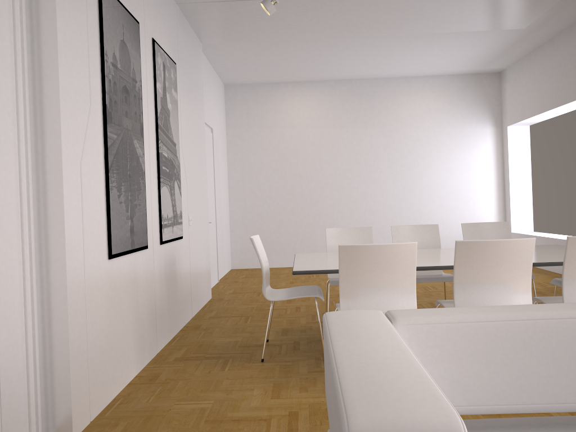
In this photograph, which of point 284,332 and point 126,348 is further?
point 284,332

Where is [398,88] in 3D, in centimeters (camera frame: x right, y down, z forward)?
(208, -220, 938)

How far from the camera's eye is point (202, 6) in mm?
5306

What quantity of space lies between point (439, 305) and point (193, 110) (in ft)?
12.2

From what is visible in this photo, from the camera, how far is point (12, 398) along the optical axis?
7.70 ft

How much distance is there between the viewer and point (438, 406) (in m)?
0.79

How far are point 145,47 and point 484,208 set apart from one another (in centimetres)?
726

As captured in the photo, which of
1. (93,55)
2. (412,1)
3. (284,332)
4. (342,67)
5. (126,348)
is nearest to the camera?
(93,55)

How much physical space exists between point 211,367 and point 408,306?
1562 mm

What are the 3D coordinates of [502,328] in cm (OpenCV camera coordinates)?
(58, 33, 135)

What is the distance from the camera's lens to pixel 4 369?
2.30 metres

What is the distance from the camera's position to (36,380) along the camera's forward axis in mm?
2502

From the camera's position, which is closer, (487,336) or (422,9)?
(487,336)

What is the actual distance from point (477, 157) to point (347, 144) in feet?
7.96

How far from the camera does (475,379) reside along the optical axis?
1329mm

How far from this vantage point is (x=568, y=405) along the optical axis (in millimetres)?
1315

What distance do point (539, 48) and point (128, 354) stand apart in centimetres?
749

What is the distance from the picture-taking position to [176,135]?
4.92m

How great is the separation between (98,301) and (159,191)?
1.50 metres

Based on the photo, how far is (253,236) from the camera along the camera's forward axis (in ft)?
13.6

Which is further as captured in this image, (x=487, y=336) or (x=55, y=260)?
(x=55, y=260)

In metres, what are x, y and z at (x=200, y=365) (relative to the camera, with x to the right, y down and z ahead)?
(-0.66, 1.20, 3.74)

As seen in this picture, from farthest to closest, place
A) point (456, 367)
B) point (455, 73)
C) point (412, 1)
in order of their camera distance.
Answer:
point (455, 73) > point (412, 1) > point (456, 367)
